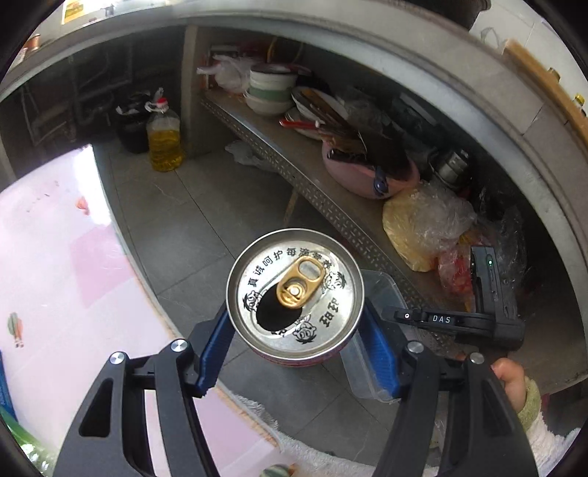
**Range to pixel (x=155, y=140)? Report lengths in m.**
Pixel (x=155, y=140) is at a depth of 0.756 m.

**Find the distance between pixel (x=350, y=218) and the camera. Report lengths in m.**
Along the camera's viewing axis, pixel (x=350, y=218) is 0.475 m out.

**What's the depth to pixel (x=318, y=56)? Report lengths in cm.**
The range from the camera to pixel (x=318, y=56) is 71.9 cm.

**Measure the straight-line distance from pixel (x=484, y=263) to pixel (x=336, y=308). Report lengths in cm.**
From pixel (x=484, y=263) to pixel (x=336, y=308) it is 17.7 cm.

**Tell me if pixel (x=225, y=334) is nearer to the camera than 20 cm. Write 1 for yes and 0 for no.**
1

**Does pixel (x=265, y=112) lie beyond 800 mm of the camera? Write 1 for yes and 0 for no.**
0

